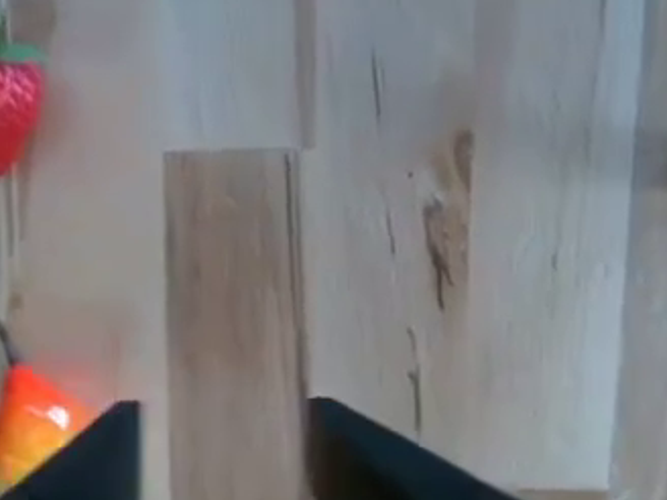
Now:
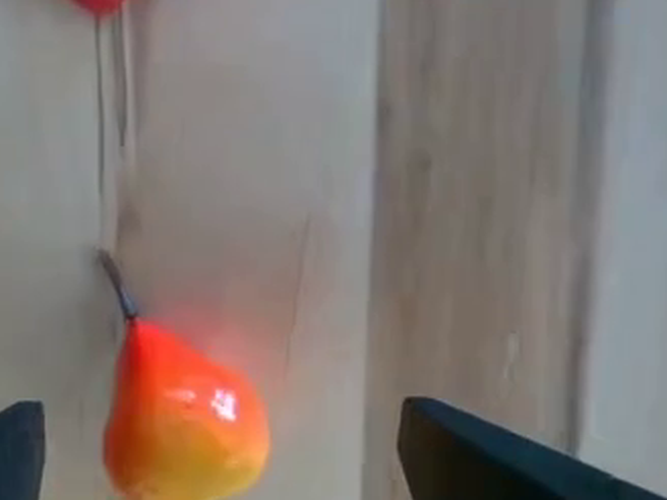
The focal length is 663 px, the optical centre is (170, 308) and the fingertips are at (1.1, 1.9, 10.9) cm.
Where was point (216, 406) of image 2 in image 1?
[53, 415]
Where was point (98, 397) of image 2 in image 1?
out of view
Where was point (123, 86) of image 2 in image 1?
[11, 219]
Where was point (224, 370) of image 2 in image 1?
[66, 396]
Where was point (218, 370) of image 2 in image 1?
[62, 396]
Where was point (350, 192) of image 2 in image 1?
[152, 288]
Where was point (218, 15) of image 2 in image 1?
[69, 179]
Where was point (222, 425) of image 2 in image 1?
[57, 429]
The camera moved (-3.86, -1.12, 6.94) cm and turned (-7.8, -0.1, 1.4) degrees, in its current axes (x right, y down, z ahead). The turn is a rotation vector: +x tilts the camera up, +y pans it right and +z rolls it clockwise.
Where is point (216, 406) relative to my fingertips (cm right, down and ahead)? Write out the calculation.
In image 1: (53, 415)
Lens distortion: small
With the camera's turn undone = (53, 415) rotated by (7.8, 0.1, -1.4) degrees = (57, 327)
Disparity in x = 57 - 216 = -159 px
Pixels from centre = 57 - 170 = -113 px
Depth = (focal length * move right - pixels from centre * move ahead) / disparity = (663 * (-3.86) - (-113) * 6.94) / (-159) = (-2559.18 - (-784.22)) / (-159) = -1774.96 / (-159) = 11.2 cm
Right of the camera = (x - centre x) * depth / focal length = (216 - 170) * 11.2 / 663 = 0.8 cm
Down from the camera = (y - centre y) * depth / focal length = (406 - 308) * 11.2 / 663 = 1.7 cm
From the fingertips = (right, down, depth) - fingertips = (0.8, 1.7, 11.2) - (1.1, 1.9, 10.9) = (-0.3, -0.2, 0.3) cm
Between the fingers? yes
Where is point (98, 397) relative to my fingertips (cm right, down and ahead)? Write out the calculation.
In image 1: out of view, so can't triangulate
Depth by eye: about 13.6 cm
Right of the camera = (x - centre x) * depth / focal length = (98 - 170) * 13.6 / 663 = -1.5 cm
Down from the camera = (y - centre y) * depth / focal length = (397 - 308) * 13.6 / 663 = 1.8 cm
From the fingertips = (right, down, depth) - fingertips = (-1.5, 1.8, 13.6) - (1.1, 1.9, 10.9) = (-2.6, -0.1, 2.7) cm
Between the fingers? no
